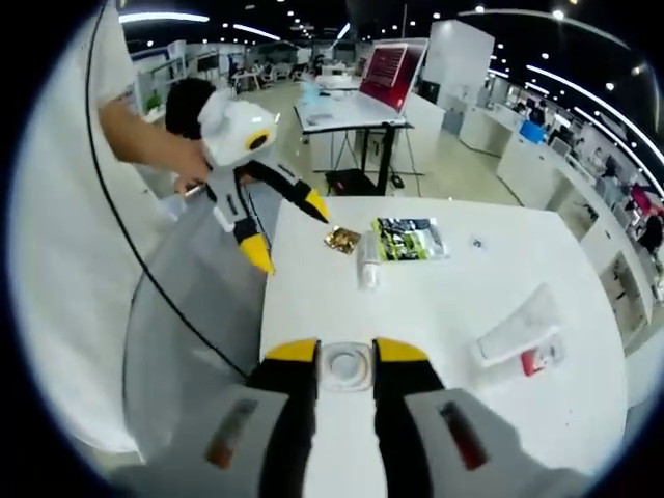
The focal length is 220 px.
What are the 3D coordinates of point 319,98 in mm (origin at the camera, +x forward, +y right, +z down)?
(635, -92, -508)

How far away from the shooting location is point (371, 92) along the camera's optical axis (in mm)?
582

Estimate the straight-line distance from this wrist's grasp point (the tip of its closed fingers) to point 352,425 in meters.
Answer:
0.21

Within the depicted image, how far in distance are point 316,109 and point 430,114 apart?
1.62 meters

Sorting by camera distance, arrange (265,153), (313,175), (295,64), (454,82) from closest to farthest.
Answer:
(265,153) → (313,175) → (454,82) → (295,64)

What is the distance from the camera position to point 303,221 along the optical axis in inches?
18.60

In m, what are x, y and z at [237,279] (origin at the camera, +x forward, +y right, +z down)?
(0.357, -0.197, 0.066)

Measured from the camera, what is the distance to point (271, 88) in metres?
4.63

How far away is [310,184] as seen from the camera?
76.77 inches

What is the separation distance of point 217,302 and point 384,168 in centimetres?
74.0

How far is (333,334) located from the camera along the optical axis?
313 millimetres

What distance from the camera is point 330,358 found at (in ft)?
0.33

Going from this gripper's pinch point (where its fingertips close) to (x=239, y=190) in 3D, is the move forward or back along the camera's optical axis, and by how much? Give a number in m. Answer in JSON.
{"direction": "forward", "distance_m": 0.086}

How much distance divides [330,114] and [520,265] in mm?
634

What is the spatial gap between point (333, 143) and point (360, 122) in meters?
1.51

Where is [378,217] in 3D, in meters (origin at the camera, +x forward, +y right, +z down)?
(0.498, 0.076, -0.060)

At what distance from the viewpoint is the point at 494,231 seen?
0.50m

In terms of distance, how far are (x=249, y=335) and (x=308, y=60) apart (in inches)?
245.75

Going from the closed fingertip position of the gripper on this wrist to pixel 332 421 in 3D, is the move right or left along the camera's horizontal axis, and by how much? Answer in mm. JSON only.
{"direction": "left", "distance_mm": 29}

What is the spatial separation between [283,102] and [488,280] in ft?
17.45

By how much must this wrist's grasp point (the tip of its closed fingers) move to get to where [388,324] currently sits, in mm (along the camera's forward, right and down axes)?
(201, 58, 75)

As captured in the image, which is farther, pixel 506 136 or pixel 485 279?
pixel 506 136

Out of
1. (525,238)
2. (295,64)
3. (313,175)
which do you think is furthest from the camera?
(295,64)

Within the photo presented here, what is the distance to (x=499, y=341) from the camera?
213mm

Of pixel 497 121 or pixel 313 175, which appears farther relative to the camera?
pixel 497 121

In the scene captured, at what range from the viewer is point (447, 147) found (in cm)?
297.2

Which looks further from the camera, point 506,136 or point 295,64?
point 295,64
